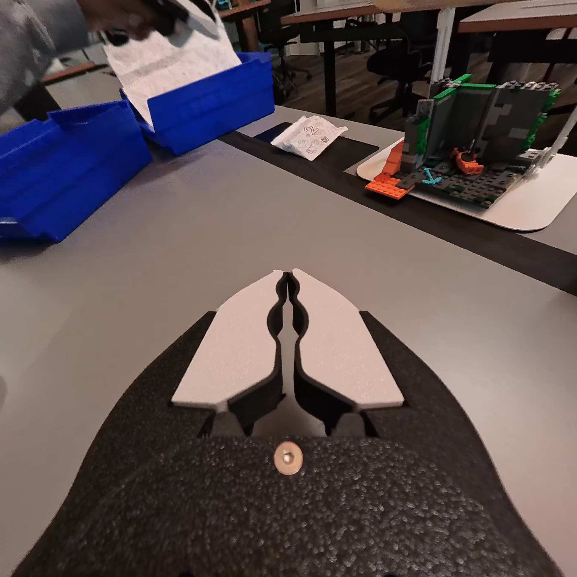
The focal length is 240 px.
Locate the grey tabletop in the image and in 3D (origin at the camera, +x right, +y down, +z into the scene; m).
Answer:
[249,218], at (-0.052, -0.094, 0.327)

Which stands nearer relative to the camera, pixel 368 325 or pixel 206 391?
pixel 206 391

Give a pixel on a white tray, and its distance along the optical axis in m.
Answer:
(515, 215), 0.247 m

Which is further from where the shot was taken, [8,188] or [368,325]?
[8,188]

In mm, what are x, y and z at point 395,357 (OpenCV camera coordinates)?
(34, 22, 76)

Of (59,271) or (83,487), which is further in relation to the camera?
(59,271)

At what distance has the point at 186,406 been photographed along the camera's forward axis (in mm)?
63

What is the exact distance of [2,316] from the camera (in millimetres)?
285

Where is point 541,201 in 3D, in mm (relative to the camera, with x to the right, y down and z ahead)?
(264, -91, 253)

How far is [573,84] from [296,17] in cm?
228.8

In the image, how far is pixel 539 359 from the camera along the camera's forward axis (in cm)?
16.7

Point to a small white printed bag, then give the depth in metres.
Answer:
[309,138], 0.410 metres

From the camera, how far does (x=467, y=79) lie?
28.0 centimetres

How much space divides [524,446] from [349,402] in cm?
15.5

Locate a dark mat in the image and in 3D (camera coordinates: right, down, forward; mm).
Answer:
(359, 146), at (118, -236, 403)

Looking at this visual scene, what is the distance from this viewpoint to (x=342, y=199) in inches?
12.57

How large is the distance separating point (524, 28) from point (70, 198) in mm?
1560

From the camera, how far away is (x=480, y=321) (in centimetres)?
19.0

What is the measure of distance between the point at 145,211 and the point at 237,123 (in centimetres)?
31.3

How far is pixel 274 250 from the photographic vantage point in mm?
280

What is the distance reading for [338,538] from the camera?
40 millimetres
